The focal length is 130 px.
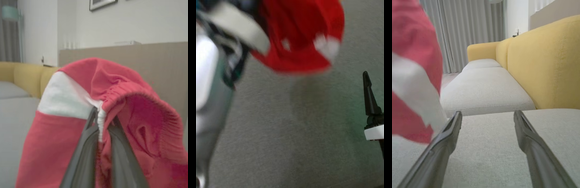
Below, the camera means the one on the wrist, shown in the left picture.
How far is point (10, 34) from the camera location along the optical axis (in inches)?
116.15

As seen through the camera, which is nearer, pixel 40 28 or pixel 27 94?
pixel 27 94

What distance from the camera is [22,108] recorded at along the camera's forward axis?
1.008 metres

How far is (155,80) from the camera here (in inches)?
31.77

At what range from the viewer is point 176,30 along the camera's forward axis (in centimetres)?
88.3

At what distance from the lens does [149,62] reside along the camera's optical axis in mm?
826

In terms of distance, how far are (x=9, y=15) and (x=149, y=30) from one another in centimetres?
265.5

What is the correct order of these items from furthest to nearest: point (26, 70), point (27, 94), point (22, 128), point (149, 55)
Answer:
point (26, 70)
point (27, 94)
point (149, 55)
point (22, 128)

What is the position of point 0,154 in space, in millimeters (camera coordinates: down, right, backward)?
(239, -366, -501)

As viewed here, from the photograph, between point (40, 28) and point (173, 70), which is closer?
point (173, 70)

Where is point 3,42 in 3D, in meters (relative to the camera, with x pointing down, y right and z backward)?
(-1.126, -1.971, -2.877)

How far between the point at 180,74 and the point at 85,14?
1.393 meters

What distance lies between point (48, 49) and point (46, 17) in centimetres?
44.2

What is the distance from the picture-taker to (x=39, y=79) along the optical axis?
1470mm

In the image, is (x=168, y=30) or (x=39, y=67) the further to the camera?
(x=39, y=67)

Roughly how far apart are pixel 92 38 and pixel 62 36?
42.6 cm

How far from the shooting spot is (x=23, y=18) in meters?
2.626

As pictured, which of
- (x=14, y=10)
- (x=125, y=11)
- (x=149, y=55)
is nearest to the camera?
(x=149, y=55)

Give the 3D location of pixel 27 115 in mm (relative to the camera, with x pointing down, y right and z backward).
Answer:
(147, -441, -872)

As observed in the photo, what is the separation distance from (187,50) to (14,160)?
962 millimetres

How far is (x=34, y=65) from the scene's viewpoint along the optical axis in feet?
5.706

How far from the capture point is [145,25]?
41.48 inches

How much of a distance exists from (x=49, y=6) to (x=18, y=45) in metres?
1.767
